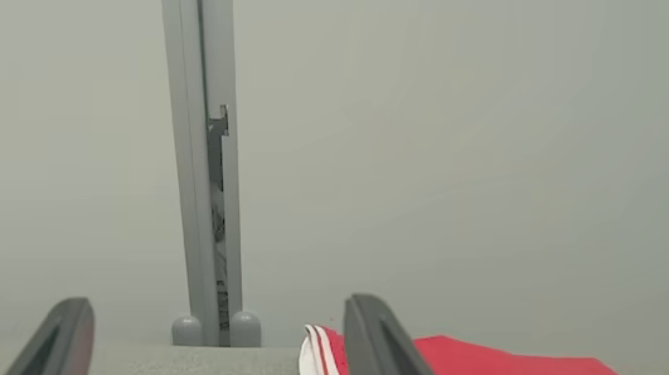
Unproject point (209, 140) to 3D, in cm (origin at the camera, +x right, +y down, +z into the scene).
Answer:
(-14.0, -5.3, 69.3)

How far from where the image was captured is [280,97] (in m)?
0.68

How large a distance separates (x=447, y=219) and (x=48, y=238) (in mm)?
466

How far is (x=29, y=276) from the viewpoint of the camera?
70.8 centimetres

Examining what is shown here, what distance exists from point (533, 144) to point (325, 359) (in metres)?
0.40

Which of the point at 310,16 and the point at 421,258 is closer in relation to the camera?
the point at 310,16

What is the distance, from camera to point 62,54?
0.64m

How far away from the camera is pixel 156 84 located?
0.66 m

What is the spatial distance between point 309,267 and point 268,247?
2.14 inches

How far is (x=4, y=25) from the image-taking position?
2.043 feet

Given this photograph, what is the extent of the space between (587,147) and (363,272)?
0.876 feet

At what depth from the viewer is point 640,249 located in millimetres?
759

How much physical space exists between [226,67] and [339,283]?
283mm

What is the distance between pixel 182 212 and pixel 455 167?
0.31 meters

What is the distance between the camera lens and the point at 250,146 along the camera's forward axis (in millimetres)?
694

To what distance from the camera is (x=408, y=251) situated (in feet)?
2.44

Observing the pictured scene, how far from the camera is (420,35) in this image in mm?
670

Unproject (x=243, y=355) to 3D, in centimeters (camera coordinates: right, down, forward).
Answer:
(-6.7, 12.6, 45.3)

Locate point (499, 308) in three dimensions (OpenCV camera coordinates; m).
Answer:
(0.191, 0.146, 0.775)
